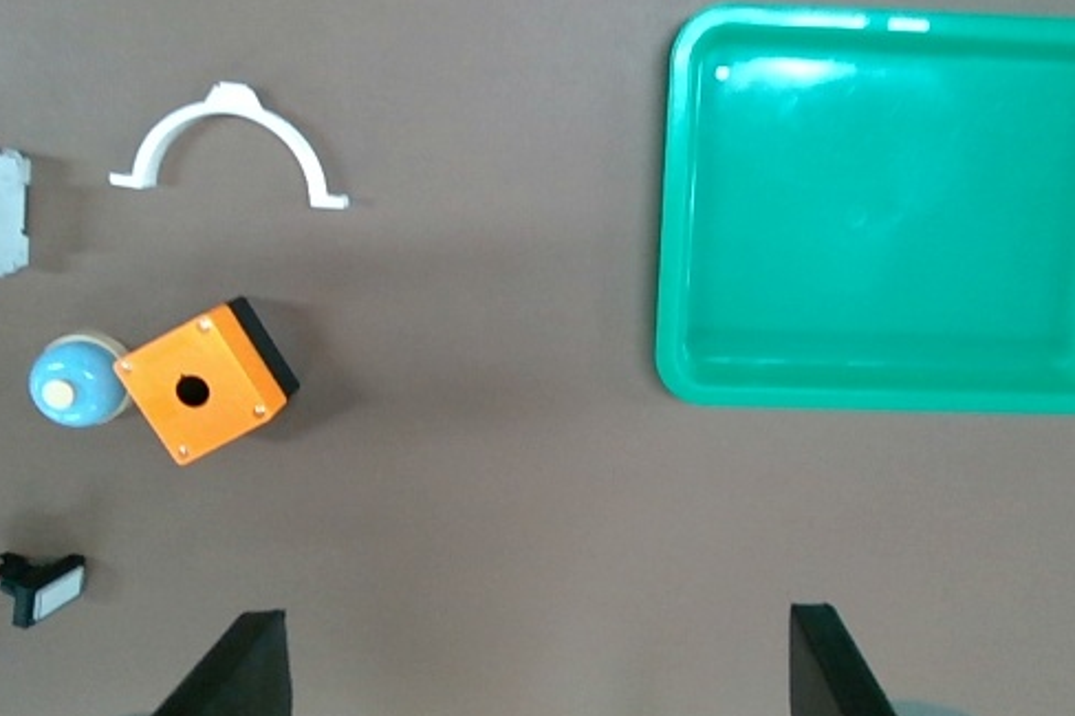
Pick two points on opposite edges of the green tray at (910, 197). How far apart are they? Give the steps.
Physical span ≈ 26.0 cm
Edge pixels: (909, 408), (926, 14)
Apparent span = √((926 − 909)² + (408 − 14)²) = 394 px
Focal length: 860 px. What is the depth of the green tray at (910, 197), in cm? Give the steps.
Depth = focal length × physical span / apparent span = 860 × 26.0 / 394 = 56.8 cm
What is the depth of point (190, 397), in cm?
54.9
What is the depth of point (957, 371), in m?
0.60
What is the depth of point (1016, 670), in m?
0.67
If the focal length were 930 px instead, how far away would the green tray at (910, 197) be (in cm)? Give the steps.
Depth = focal length × physical span / apparent span = 930 × 26.0 / 394 = 61.4 cm
